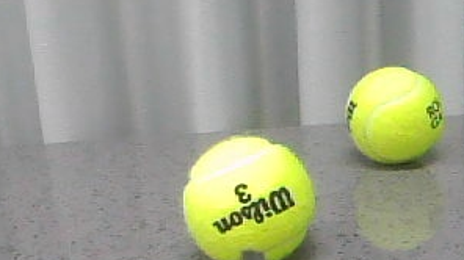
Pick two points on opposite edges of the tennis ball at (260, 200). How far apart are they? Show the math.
Physical span ≈ 6.8 cm
Opposite edges: (182, 200), (315, 200)
Span in the image = 315 − 182 = 133 px
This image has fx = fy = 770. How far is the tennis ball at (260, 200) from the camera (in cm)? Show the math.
Depth = focal length × physical span ÷ span in the image = 770 × 6.8 ÷ 133 = 39.4 cm
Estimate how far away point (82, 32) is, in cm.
67.7
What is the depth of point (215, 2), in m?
0.654
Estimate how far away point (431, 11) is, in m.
0.654
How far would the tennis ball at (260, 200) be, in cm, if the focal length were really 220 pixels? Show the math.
Depth = focal length × physical span ÷ span in the image = 220 × 6.8 ÷ 133 = 11.2 cm
